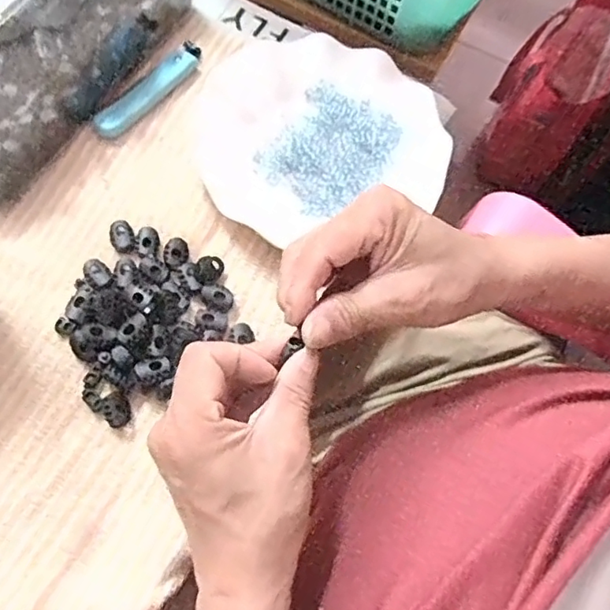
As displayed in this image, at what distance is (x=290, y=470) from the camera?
0.268 metres

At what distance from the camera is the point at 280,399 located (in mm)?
289

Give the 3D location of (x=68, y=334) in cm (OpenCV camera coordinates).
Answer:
(-15.5, 2.0, 35.4)

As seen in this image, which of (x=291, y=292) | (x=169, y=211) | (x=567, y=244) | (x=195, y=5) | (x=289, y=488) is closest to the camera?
(x=289, y=488)

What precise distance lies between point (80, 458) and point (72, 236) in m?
0.156

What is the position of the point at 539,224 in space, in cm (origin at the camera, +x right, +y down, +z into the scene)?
(17.1, -5.9, 46.1)

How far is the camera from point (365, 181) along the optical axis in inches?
16.83

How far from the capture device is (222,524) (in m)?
0.258

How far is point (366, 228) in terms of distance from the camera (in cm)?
30.0

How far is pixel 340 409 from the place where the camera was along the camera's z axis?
1.446 feet

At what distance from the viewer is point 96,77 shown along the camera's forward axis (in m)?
0.399

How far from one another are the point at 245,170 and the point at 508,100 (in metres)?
0.696

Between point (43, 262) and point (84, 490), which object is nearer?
point (84, 490)

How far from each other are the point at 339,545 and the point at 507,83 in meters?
0.847

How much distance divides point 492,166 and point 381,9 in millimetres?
647

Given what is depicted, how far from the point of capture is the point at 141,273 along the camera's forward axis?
377 millimetres

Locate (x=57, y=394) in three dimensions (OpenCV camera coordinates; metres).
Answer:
(-0.159, 0.058, 0.345)

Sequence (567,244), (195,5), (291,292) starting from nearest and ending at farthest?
(291,292) < (567,244) < (195,5)

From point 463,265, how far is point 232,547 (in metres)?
0.184

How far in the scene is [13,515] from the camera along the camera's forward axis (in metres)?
0.314

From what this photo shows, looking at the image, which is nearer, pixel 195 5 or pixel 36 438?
pixel 36 438

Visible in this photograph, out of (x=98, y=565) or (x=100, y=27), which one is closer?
(x=98, y=565)
